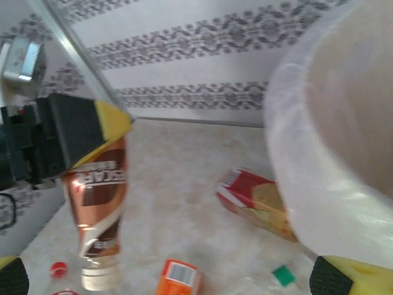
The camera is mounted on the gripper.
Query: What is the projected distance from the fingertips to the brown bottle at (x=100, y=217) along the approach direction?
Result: approximately 0.137 m
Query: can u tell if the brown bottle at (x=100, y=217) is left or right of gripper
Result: left
